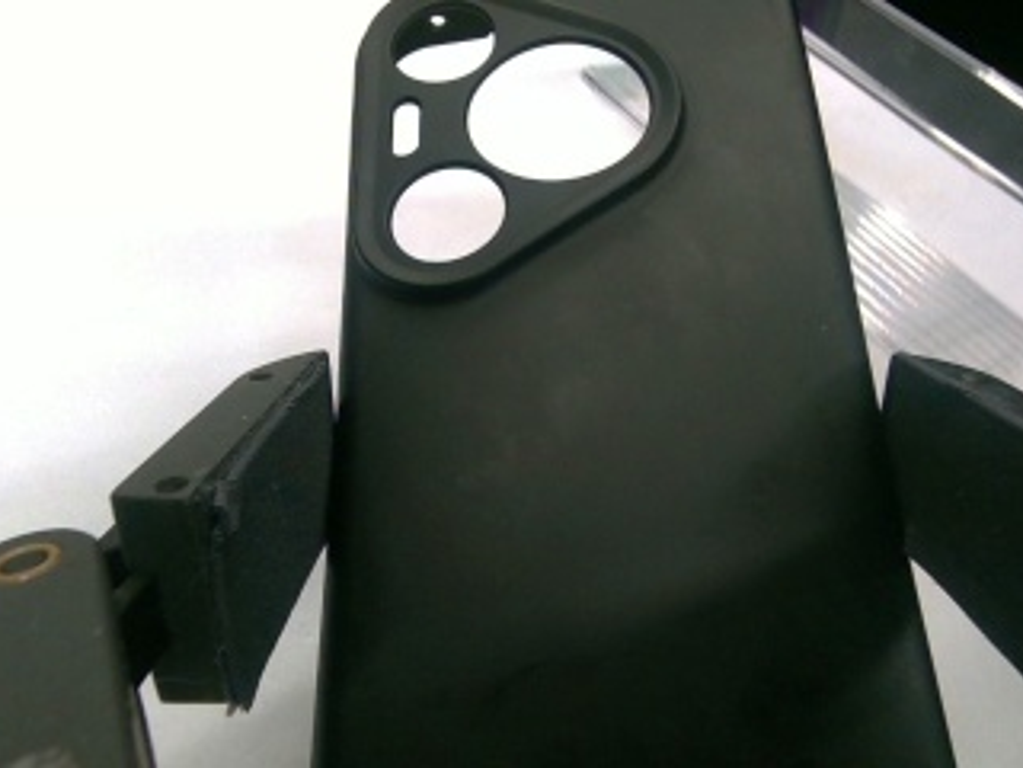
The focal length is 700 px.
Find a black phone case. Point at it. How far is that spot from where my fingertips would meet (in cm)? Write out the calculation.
Where the fingertips would meet: pixel (595, 396), depth: about 11.2 cm
Black phone case: pixel (621, 590), depth: about 8.7 cm
Ahead = object depth - fingertip depth = 8.7 - 11.2 = -2.5 cm
Right of the fingertips: about 0.1 cm
Down from the fingertips: about 2.4 cm
Total distance = sqrt(ahead^2 + right^2 + down^2) = sqrt((-2.5)^2 + 0.1^2 + 2.4^2) = 3.5 cm
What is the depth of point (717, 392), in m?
0.094
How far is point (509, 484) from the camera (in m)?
0.093
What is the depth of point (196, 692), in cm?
7.0
